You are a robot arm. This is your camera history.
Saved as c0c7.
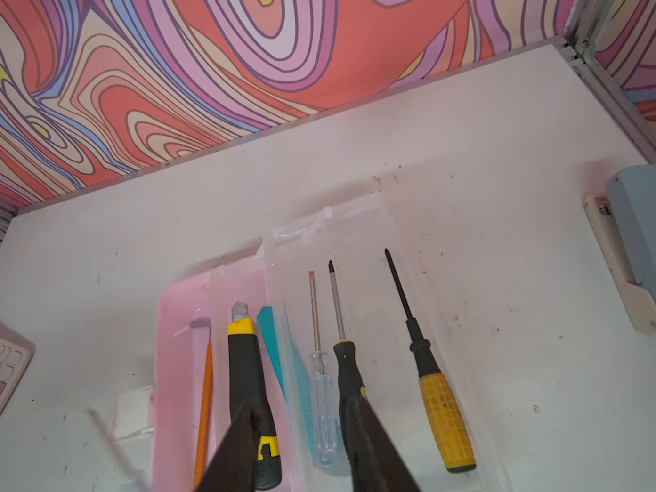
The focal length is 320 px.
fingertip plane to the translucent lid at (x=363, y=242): 20.9 cm.
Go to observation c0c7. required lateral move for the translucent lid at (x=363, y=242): Right.
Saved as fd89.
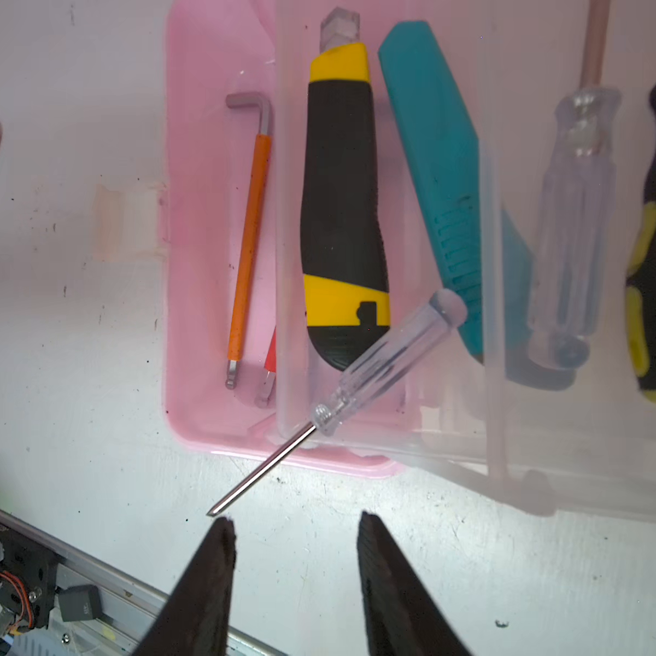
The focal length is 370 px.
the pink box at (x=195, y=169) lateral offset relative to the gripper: Left by 6.3 cm.
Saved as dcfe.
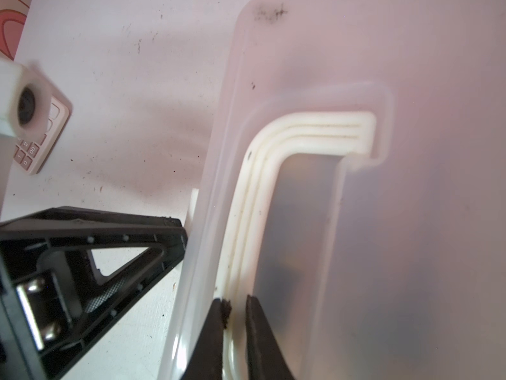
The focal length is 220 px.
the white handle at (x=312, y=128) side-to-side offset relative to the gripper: Right by 3.7 cm.
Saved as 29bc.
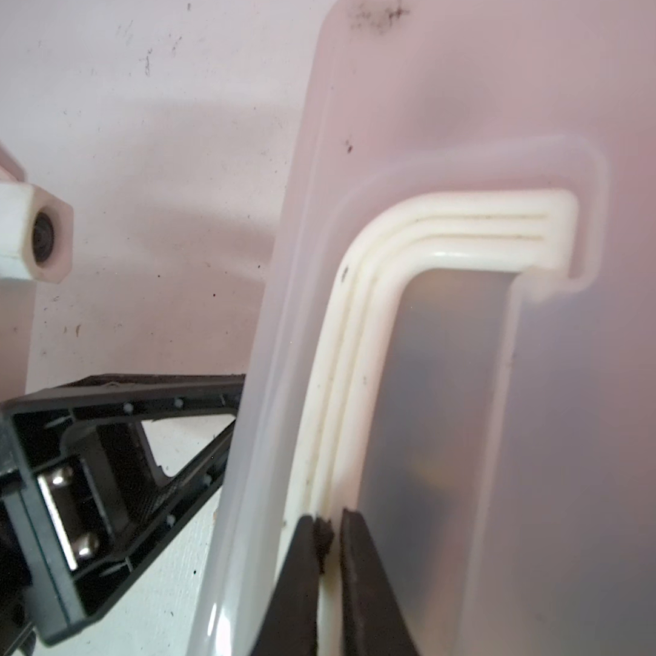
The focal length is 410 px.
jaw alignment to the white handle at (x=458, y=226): Right by 2.9 cm and up by 6.3 cm.
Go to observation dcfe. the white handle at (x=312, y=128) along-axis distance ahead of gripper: 3.4 cm.
